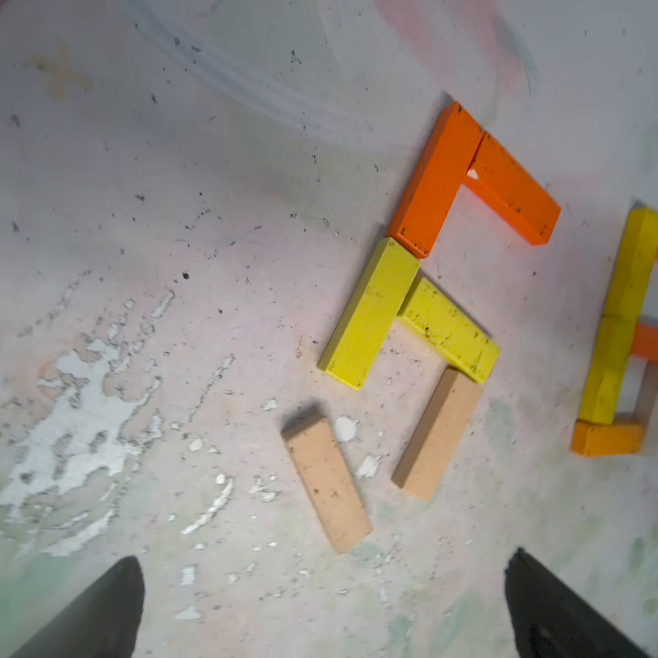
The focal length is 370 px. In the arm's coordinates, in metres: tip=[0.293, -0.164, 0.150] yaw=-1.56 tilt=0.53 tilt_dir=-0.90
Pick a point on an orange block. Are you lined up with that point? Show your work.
Orange block: pixel (457, 133)
Where the gripper would land: (226, 407)
Error right in the image ≈ 0.150 m
Error up in the image ≈ 0.156 m
Image right, in the arm's axes = (cos(yaw), sin(yaw)) = (cos(-1.56), sin(-1.56)) = (0.011, -1.000)
Image up, in the arm's axes = (-sin(yaw), cos(yaw)) = (1.000, 0.011)
Move = error right * image right + error up * image up = 0.150 * (0.011, -1.000) + 0.156 * (1.000, 0.011) = (0.158, -0.148) m
New position = tip + move = (0.293, -0.164) + (0.158, -0.148) = (0.451, -0.312) m
Distance to move = sqrt(0.158^2 + (-0.148)^2) = 0.216 m
Lined up (within 0.02 m)? 0.216 >= 0.02, so no
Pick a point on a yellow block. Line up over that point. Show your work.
Yellow block: pixel (387, 277)
Where the gripper would land: (226, 407)
Error right in the image ≈ 0.100 m
Error up in the image ≈ 0.070 m
Image right, in the arm's axes = (cos(yaw), sin(yaw)) = (cos(-1.56), sin(-1.56)) = (0.011, -1.000)
Image up, in the arm's axes = (-sin(yaw), cos(yaw)) = (1.000, 0.011)
Move = error right * image right + error up * image up = 0.100 * (0.011, -1.000) + 0.070 * (1.000, 0.011) = (0.071, -0.099) m
New position = tip + move = (0.293, -0.164) + (0.071, -0.099) = (0.364, -0.263) m
Distance to move = sqrt(0.071^2 + (-0.099)^2) = 0.122 m
Lined up to begin with (within 0.02 m)? 0.122 >= 0.02, so no
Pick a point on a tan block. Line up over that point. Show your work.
Tan block: pixel (431, 446)
Where the gripper would land: (226, 407)
Error right in the image ≈ 0.141 m
Error up in the image ≈ -0.042 m
Image right, in the arm's axes = (cos(yaw), sin(yaw)) = (cos(-1.56), sin(-1.56)) = (0.011, -1.000)
Image up, in the arm's axes = (-sin(yaw), cos(yaw)) = (1.000, 0.011)
Move = error right * image right + error up * image up = 0.141 * (0.011, -1.000) + (-0.042) * (1.000, 0.011) = (-0.040, -0.141) m
New position = tip + move = (0.293, -0.164) + (-0.040, -0.141) = (0.253, -0.305) m
Distance to move = sqrt((-0.040)^2 + (-0.141)^2) = 0.147 m
Lined up to begin with (within 0.02 m)? 0.147 >= 0.02, so no
